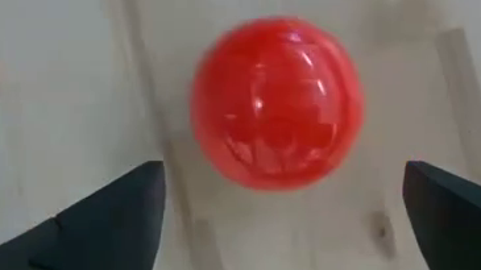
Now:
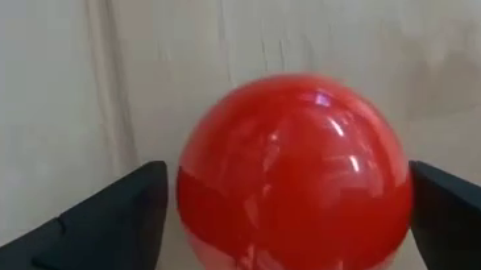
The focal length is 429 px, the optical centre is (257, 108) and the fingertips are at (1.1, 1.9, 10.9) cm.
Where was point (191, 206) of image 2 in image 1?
[202, 122]
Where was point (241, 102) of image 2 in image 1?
[234, 41]
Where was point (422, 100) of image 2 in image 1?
[383, 32]
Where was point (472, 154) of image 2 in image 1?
[421, 75]
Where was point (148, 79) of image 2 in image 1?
[160, 27]
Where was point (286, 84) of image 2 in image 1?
[267, 26]
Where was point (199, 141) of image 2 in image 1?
[203, 74]
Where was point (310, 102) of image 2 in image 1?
[286, 39]
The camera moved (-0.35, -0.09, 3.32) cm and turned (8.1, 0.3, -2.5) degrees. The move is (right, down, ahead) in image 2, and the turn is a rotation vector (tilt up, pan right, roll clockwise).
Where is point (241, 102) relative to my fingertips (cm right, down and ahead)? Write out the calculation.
Match in image 1: (234, 41)
Lens distortion: small
Without the rotation = (234, 41) rotated by (-8.1, -0.3, 2.5) degrees = (234, 101)
Disparity in x = 234 − 241 = -7 px, too small to triangulate
Depth ≈ 9.2 cm
Right of the camera = (x − centre x) × depth ÷ focal length = (241 − 257) × 9.2 ÷ 429 = -0.3 cm
Down from the camera = (y − centre y) × depth ÷ focal length = (102 − 108) × 9.2 ÷ 429 = -0.1 cm
From the fingertips = (right, down, depth) − fingertips = (-0.3, -0.1, 9.2) − (1.1, 1.9, 10.9) = (-1.4, -2.0, -1.7) cm
Between the fingers? no
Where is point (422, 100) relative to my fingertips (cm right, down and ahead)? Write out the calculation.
Match in image 1: (383, 32)
Lens distortion: small
Without the rotation = (383, 32) rotated by (-8.1, -0.3, 2.5) degrees = (381, 99)
Disparity in x = 381 − 422 = -41 px
Pixels from centre = 381 − 257 = 124 px
Depth = (focal length × move right − pixels from centre × move ahead) ÷ disparity = (429 × (-0.35) − 124 × 3.32) ÷ (-41) = (-150.15 − 411.68) ÷ (-41) = -561.83 ÷ (-41) = 13.7 cm
Right of the camera = (x − centre x) × depth ÷ focal length = (422 − 257) × 13.7 ÷ 429 = 5.3 cm
Down from the camera = (y − centre y) × depth ÷ focal length = (100 − 108) × 13.7 ÷ 429 = -0.3 cm
From the fingertips = (right, down, depth) − fingertips = (5.3, -0.3, 13.7) − (1.1, 1.9, 10.9) = (4.2, -2.2, 2.8) cm
Between the fingers? no
